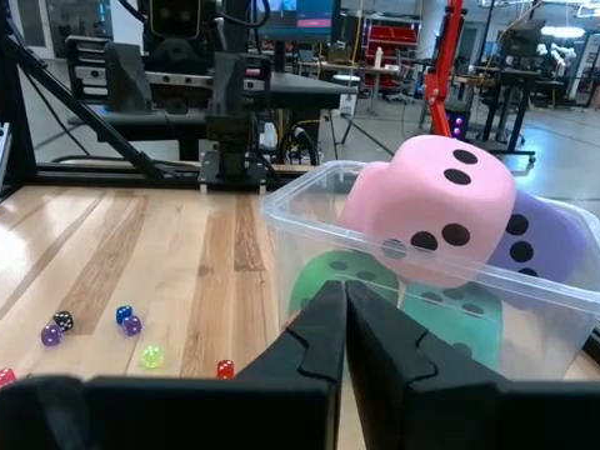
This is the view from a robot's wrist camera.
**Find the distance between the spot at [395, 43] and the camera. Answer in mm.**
4742 mm

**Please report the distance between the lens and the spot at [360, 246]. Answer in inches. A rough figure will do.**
11 in

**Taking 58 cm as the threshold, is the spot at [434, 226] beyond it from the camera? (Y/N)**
N

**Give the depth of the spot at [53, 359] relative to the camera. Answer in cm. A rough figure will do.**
35 cm

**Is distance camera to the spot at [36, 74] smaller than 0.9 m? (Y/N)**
Y

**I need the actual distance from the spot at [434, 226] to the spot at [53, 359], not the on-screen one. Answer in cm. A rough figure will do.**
34 cm

